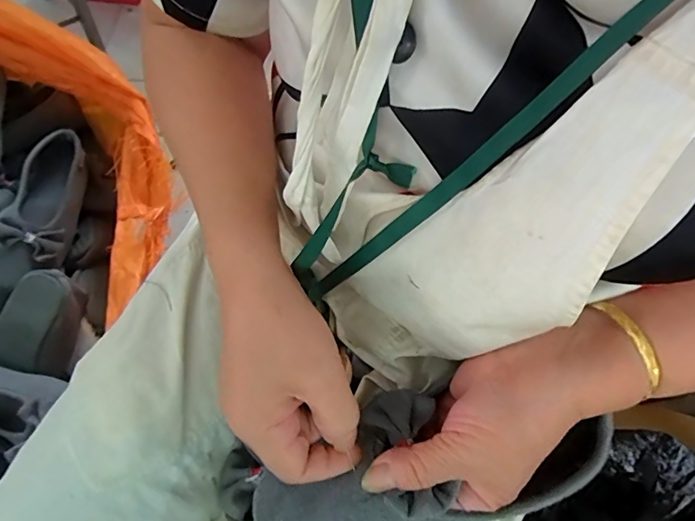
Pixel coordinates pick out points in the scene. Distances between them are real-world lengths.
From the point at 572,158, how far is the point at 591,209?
0.019 metres

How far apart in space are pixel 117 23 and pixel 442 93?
4.076ft

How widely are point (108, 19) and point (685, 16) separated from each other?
4.241ft

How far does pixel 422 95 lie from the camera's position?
0.194 meters

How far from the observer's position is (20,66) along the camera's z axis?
659 mm

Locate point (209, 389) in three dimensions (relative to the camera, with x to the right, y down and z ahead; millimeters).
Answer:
(-100, 94, 332)

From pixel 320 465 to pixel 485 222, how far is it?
16.0 centimetres

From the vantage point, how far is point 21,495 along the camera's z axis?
292 millimetres

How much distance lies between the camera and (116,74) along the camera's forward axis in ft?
2.141

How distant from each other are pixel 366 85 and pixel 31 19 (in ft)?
2.281

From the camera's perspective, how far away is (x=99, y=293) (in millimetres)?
642

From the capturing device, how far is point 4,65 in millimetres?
677

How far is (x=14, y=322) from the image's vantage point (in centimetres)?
56.2

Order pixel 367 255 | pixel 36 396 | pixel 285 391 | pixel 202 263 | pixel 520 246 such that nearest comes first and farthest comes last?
pixel 520 246 → pixel 285 391 → pixel 367 255 → pixel 202 263 → pixel 36 396

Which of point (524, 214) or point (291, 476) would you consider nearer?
point (524, 214)

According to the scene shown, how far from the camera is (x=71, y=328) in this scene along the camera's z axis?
59.8 centimetres

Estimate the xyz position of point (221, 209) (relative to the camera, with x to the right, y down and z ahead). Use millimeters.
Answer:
(-72, -29, 263)

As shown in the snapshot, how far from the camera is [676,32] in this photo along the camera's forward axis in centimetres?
13.7

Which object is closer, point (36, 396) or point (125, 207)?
point (36, 396)

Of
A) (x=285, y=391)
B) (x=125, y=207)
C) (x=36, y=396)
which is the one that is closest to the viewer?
(x=285, y=391)

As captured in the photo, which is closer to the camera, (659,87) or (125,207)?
(659,87)

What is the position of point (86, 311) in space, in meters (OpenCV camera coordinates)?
(-0.358, 0.069, 0.621)

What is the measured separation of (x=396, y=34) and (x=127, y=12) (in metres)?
1.263
